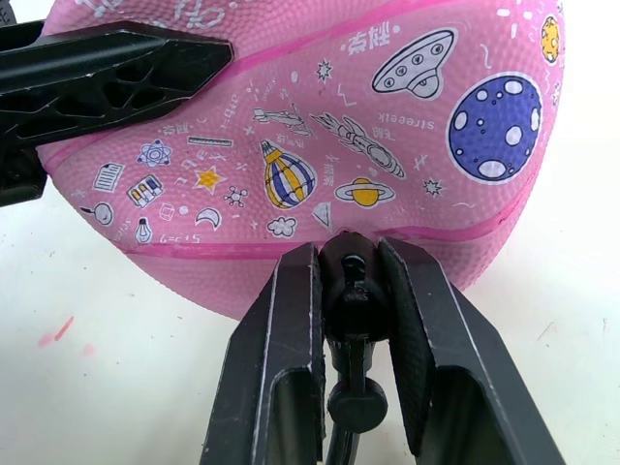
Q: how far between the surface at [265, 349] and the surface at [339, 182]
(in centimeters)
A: 6.0 cm
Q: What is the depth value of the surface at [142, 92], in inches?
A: 4.3 in
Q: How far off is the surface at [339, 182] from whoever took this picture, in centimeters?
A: 11.0 cm
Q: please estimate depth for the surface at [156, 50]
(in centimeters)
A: 10.1 cm
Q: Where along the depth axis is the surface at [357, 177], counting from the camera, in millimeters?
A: 106 mm
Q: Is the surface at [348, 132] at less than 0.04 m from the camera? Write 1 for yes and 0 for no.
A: 0
